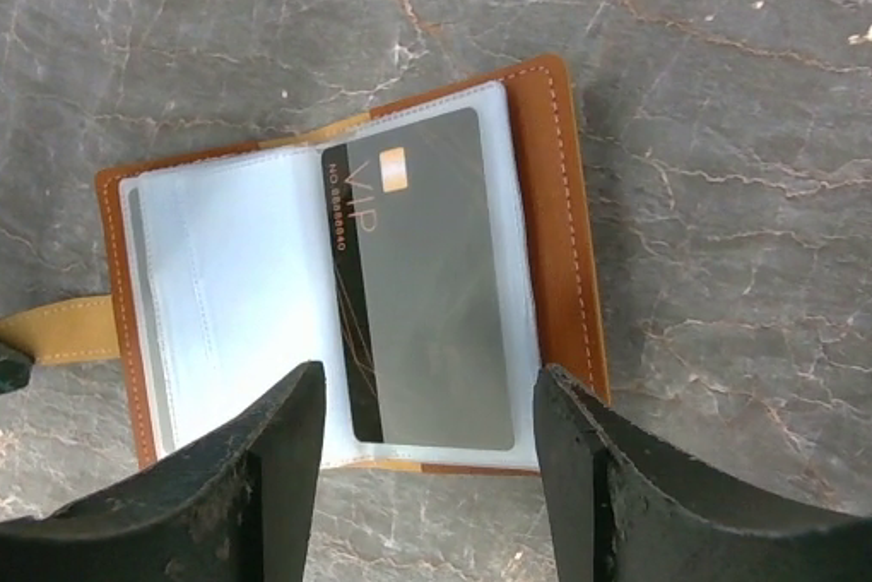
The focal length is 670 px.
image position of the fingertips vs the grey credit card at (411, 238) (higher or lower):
lower
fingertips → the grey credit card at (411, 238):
1.6 in
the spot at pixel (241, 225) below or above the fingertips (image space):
above
